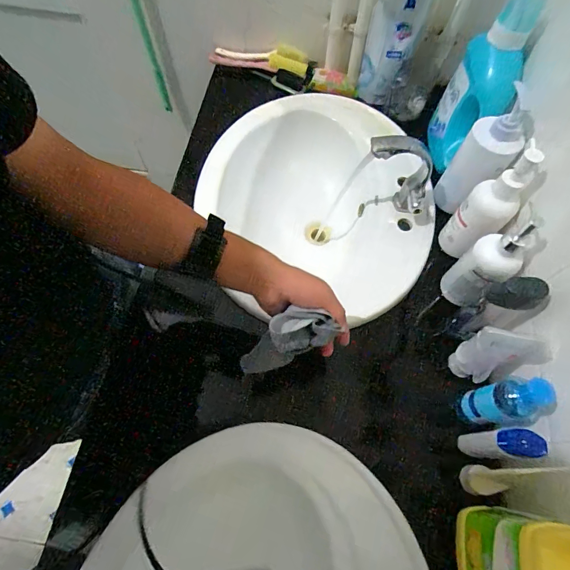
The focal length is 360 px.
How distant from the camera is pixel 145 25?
2.867ft

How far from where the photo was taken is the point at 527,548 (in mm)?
341

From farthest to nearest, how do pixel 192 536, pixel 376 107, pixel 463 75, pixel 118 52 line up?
pixel 118 52 → pixel 376 107 → pixel 463 75 → pixel 192 536

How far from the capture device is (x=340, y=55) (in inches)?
33.04

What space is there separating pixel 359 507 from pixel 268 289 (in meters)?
0.307

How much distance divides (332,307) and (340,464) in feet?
0.744

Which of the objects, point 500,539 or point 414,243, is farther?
point 414,243

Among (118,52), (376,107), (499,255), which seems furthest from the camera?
(118,52)

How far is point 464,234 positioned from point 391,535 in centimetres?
45.5

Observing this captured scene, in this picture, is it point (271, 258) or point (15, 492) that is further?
point (15, 492)

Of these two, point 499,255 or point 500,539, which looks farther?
point 499,255

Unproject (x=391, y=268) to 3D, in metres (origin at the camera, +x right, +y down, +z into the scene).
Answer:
(0.192, -0.030, 0.652)

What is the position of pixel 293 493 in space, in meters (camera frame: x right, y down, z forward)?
(0.012, 0.277, 0.479)

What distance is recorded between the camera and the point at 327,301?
42.9cm

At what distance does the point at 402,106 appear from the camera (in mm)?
800

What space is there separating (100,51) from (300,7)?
1.849 ft

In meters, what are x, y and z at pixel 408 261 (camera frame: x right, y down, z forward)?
(0.220, -0.042, 0.640)

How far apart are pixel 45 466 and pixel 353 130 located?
1350 mm

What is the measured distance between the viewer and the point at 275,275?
42.8 centimetres

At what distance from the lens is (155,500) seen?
1.525 feet

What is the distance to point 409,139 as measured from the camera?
1.862 feet

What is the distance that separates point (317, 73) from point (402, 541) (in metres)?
0.892

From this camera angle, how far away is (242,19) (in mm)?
881
